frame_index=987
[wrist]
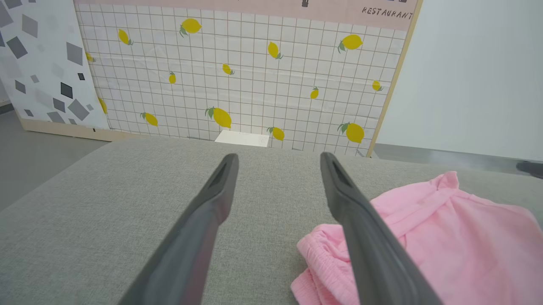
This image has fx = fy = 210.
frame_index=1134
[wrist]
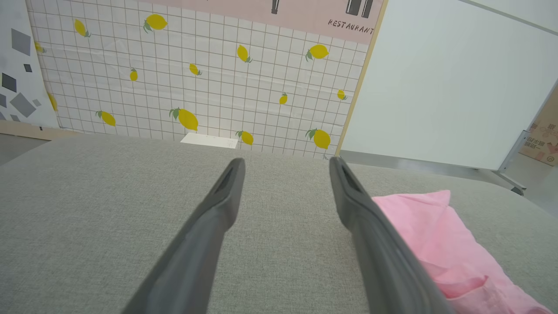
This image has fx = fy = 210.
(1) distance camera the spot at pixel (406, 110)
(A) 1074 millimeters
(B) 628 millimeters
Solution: A
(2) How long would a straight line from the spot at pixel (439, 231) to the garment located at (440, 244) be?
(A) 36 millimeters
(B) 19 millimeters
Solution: B
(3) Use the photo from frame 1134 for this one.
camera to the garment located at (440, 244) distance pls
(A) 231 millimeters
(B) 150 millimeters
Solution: A
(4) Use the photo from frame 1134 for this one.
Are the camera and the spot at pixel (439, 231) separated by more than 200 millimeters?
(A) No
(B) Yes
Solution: B
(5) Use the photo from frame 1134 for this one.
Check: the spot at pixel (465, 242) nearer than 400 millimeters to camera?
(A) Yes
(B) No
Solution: A
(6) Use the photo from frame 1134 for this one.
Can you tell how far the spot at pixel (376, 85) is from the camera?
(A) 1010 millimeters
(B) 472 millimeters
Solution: A
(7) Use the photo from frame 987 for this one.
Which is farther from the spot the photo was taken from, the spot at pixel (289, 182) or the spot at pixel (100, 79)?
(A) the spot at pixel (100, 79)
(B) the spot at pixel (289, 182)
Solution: A
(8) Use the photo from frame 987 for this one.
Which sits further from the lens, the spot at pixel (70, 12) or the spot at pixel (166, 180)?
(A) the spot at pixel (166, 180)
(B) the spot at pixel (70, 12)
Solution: B
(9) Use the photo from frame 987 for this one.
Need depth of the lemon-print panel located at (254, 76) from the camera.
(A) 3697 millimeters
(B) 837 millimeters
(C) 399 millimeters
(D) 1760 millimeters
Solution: B
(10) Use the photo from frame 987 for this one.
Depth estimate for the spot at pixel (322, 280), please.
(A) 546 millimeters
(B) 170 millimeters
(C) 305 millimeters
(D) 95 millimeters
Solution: B
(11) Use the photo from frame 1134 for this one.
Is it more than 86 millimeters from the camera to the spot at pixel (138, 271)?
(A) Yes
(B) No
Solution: A
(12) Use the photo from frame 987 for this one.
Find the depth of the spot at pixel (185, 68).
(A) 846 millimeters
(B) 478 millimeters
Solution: A
